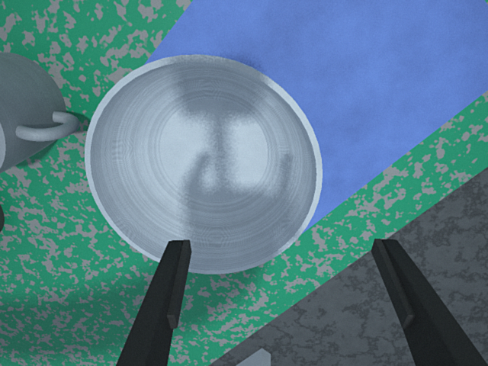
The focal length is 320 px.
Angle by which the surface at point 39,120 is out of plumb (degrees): 1
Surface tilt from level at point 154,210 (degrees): 53
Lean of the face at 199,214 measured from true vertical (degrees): 46
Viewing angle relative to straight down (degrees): 26
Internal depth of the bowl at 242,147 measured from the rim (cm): 6.3
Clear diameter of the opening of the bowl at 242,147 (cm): 18.2
